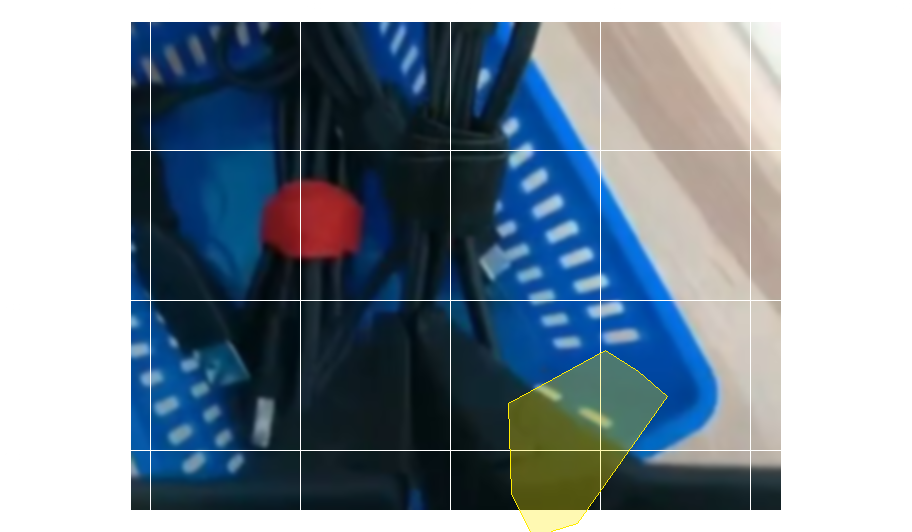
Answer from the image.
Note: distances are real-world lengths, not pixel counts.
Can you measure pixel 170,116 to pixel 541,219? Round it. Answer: 0.11 meters.
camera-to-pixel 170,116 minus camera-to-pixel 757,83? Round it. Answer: -0.05 meters.
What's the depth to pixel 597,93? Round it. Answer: 0.22 meters.
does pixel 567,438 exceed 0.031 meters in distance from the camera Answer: Yes.
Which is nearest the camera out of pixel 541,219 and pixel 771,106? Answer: Pixel 541,219.
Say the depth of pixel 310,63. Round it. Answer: 0.16 meters.
